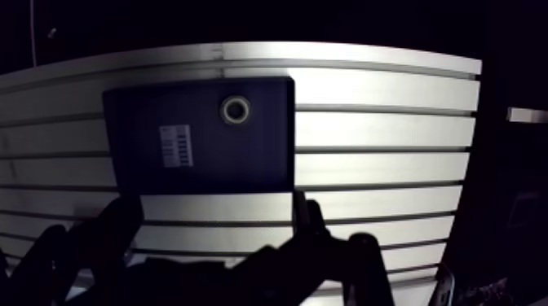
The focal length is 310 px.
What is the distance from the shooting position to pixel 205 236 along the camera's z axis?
15.87 inches

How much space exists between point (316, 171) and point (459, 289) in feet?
6.546

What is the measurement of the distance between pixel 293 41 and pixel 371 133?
0.141m

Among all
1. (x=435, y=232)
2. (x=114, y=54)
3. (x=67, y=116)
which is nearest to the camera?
(x=114, y=54)

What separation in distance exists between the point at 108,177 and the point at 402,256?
1.423 feet

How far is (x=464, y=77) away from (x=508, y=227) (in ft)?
6.298

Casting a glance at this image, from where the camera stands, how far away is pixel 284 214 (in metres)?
0.392

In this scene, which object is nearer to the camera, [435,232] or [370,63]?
[370,63]

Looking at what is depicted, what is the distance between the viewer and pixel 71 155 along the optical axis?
1.181ft

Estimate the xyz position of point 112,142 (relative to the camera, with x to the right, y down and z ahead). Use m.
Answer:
(-0.179, -0.021, 0.320)

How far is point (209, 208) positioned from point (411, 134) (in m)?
0.270

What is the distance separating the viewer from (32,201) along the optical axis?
380 mm

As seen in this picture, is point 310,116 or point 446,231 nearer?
point 310,116

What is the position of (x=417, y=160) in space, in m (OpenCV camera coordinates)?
(0.188, -0.001, 0.372)

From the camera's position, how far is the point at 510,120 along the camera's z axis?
1.323 meters

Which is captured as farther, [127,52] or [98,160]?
[98,160]

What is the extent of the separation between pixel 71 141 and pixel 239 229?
0.254 meters

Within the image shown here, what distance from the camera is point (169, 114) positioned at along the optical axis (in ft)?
1.104

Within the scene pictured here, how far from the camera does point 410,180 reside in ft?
1.251

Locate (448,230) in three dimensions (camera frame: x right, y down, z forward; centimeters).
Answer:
(27.2, 10.6, 41.5)

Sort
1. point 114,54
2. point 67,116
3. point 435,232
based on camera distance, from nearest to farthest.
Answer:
point 114,54 < point 67,116 < point 435,232

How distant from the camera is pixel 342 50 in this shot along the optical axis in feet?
1.058

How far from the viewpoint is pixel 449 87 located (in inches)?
13.29
